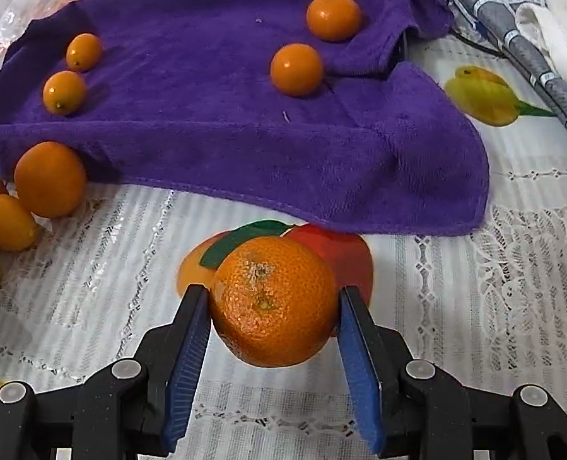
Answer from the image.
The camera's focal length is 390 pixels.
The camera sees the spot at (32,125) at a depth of 8 in.
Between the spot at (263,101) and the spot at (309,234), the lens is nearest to the spot at (309,234).
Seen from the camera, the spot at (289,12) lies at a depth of 11 in.
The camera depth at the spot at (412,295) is 6 in.
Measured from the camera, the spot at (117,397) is 3 in away.
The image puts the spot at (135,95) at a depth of 10 in.
